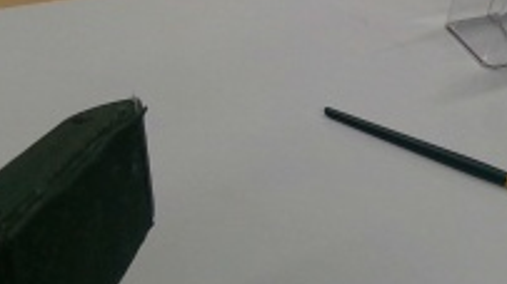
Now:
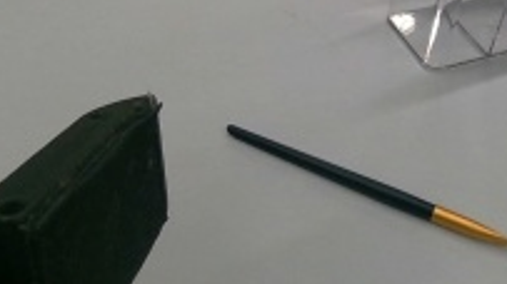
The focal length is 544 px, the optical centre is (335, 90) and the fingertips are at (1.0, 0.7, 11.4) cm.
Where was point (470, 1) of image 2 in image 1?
out of view
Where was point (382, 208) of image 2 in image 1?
[460, 175]
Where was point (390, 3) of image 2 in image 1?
[449, 13]
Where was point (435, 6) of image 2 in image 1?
[488, 16]
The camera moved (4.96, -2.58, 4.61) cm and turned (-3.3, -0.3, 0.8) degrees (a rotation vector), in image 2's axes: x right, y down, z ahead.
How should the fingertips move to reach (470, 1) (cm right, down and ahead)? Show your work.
In image 1: out of view, so can't triangulate
Estimated depth: about 29.6 cm
Right of the camera = (x - centre x) * depth / focal length = (470 - 335) * 29.6 / 544 = 7.3 cm
Down from the camera = (y - centre y) * depth / focal length = (1 - 90) * 29.6 / 544 = -4.8 cm
Offset = (right, down, depth) - fingertips = (7.3, -4.8, 29.6) - (1.0, 0.7, 11.4) = (6.3, -5.5, 18.2) cm
Would the fingertips close on that exact spot? no
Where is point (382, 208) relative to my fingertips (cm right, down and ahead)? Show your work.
In image 1: (460, 175)
Lens distortion: small
Corrected for the turn = (460, 175) rotated by (3.3, 0.3, -0.8) degrees = (463, 141)
Parallax in x = 463 - 382 = 81 px
Pixels from centre = 463 - 335 = 128 px
Depth = (focal length * move right - pixels from centre * move ahead) / parallax = (544 * 4.96 - 128 * 4.61) / 81 = (2698.24 - 590.08) / 81 = 2108.16 / 81 = 26.0 cm
Right of the camera = (x - centre x) * depth / focal length = (382 - 335) * 26.0 / 544 = 2.2 cm
Down from the camera = (y - centre y) * depth / focal length = (208 - 90) * 26.0 / 544 = 5.6 cm
Offset = (right, down, depth) - fingertips = (2.2, 5.6, 26.0) - (1.0, 0.7, 11.4) = (1.2, 4.9, 14.6) cm
Would the fingertips close on that exact spot? no
